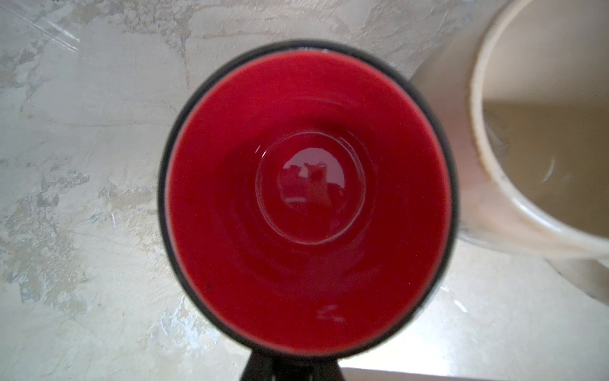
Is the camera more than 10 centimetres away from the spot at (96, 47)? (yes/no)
Yes.
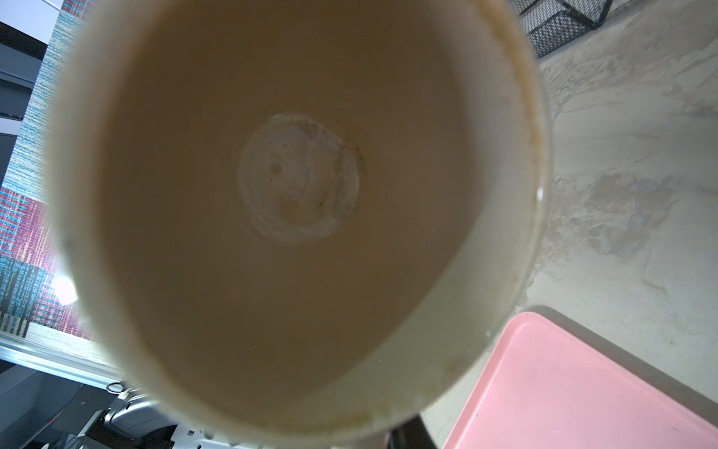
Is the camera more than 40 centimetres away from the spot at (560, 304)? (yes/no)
No.
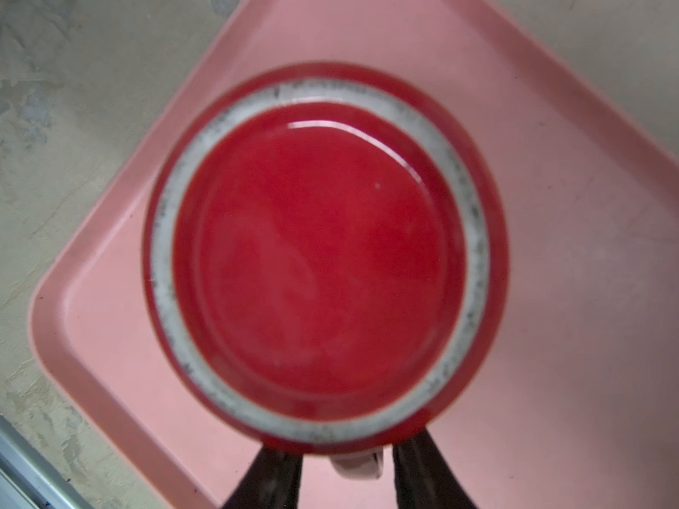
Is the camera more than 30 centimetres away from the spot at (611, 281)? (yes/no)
No.
